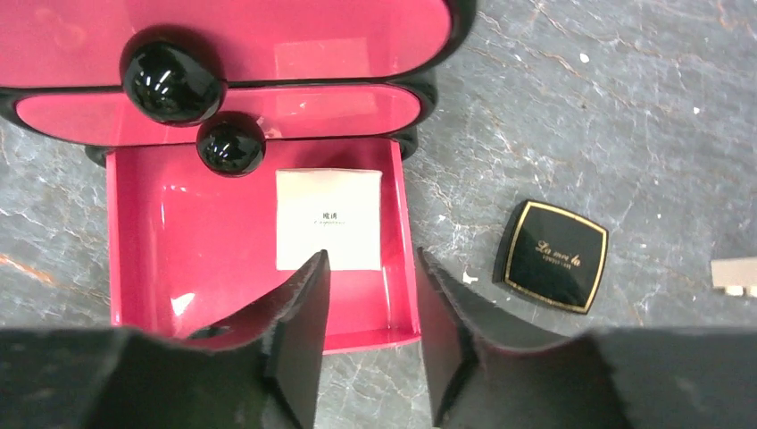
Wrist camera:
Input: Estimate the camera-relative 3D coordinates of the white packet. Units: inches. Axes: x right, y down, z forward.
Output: (-1.1, 0.1, 8.4)
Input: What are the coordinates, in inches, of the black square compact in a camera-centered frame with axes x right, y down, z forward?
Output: (4.6, 1.1, 10.1)
